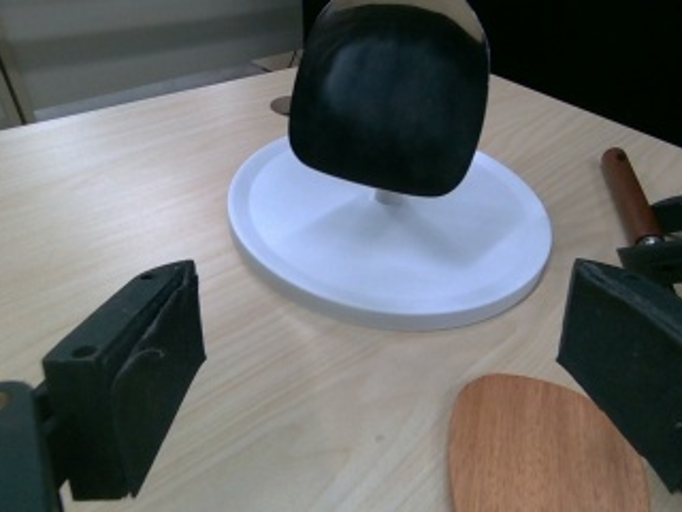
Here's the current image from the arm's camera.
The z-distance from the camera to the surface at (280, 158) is 33.3cm.
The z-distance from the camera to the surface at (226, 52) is 157.5cm.
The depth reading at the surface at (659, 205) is 31.3cm.
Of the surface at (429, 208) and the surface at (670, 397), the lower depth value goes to the surface at (670, 397).
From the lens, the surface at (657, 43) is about 92.3cm away.
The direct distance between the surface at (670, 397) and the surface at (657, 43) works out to 112.4cm.
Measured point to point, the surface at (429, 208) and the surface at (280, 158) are 11.3cm apart.
